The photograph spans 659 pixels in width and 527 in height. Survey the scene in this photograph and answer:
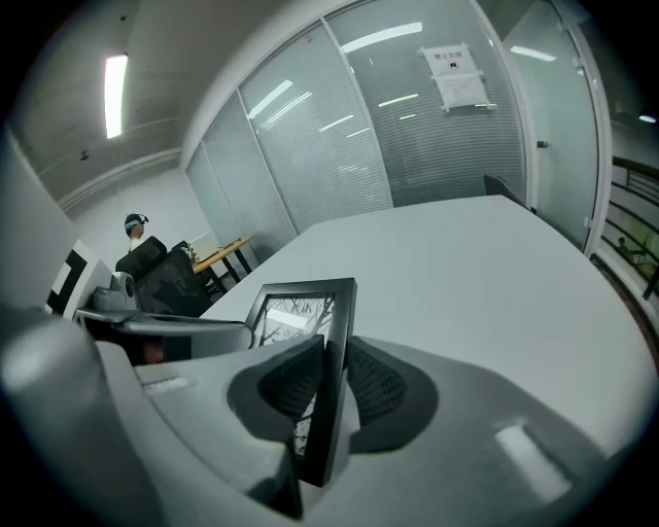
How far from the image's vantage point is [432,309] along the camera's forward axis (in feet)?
0.712

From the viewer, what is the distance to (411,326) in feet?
0.682

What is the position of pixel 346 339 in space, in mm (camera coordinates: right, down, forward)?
(10, 60, 109)

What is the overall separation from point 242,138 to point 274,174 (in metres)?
0.644

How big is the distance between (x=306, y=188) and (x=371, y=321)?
148.8 centimetres

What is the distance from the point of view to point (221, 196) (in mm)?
2067

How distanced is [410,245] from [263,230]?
6.817 feet

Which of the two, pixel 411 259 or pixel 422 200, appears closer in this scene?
pixel 411 259

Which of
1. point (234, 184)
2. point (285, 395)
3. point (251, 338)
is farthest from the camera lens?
point (234, 184)

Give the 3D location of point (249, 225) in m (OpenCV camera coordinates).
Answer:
(-1.238, -0.485, 2.141)

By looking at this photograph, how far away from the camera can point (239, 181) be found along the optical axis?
5.775ft

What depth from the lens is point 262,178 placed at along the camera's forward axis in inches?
62.84

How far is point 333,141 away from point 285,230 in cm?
114.1

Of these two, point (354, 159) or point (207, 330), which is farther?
point (354, 159)

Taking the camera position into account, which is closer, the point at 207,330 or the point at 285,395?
the point at 285,395

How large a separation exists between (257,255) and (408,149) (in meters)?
2.487

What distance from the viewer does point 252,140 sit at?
1358 millimetres

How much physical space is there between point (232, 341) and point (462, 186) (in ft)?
4.757

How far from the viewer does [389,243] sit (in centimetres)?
44.6

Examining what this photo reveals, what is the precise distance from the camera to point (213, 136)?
1.495 m

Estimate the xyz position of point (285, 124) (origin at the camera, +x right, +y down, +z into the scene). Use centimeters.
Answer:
(-43.6, -124.4, 114.8)

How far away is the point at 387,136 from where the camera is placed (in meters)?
0.941

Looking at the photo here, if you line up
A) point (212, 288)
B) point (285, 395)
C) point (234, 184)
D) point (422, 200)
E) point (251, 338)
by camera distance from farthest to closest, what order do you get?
point (212, 288)
point (234, 184)
point (422, 200)
point (251, 338)
point (285, 395)
